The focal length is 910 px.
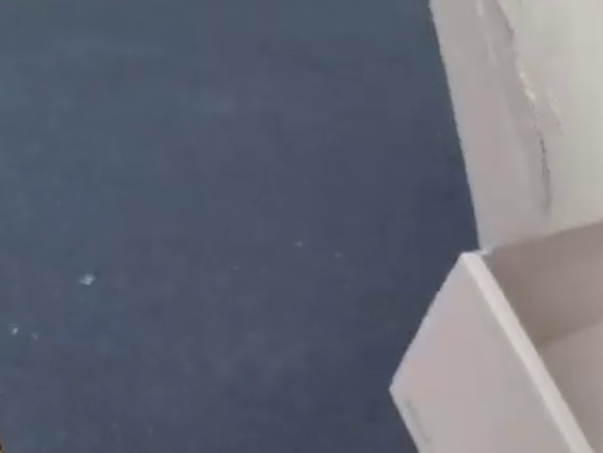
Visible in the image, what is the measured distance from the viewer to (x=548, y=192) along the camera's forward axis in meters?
0.19

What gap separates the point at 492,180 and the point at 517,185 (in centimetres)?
2.4

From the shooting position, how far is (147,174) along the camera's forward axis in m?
0.38

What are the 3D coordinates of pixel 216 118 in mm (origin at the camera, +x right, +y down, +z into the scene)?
(-39, -49, 406)

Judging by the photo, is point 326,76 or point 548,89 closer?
point 548,89

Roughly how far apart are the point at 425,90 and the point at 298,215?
111 mm

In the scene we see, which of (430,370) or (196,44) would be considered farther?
(196,44)

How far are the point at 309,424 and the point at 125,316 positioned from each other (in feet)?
0.26

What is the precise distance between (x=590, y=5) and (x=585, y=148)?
52 millimetres

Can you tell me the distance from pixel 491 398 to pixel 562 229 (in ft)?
0.19

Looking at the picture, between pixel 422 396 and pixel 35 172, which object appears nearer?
pixel 422 396

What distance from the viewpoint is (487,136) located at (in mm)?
237

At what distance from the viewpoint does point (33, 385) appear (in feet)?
1.01

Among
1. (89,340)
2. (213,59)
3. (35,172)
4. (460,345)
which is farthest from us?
(213,59)

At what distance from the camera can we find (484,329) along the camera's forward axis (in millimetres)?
260

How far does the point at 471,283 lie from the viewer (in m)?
0.26

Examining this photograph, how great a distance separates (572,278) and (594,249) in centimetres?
2.1

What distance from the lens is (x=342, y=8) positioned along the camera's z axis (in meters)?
0.48

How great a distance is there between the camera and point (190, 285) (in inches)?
13.69

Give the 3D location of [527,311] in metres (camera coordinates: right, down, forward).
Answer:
(0.084, 0.031, 0.328)

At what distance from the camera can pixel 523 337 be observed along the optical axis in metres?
0.25

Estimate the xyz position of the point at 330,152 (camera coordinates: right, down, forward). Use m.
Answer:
(0.013, -0.033, 0.405)

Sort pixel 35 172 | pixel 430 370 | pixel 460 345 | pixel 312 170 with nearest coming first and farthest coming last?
pixel 460 345 < pixel 430 370 < pixel 35 172 < pixel 312 170
